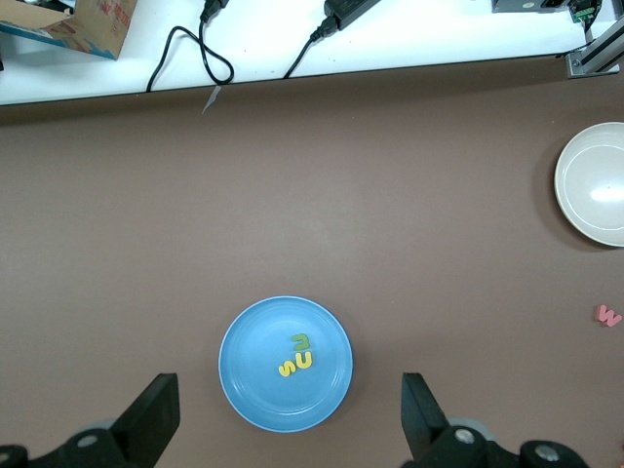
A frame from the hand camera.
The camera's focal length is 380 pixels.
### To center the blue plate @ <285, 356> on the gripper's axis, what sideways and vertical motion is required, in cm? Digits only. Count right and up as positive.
[-4, -15]

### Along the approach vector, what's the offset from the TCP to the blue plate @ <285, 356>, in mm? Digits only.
401

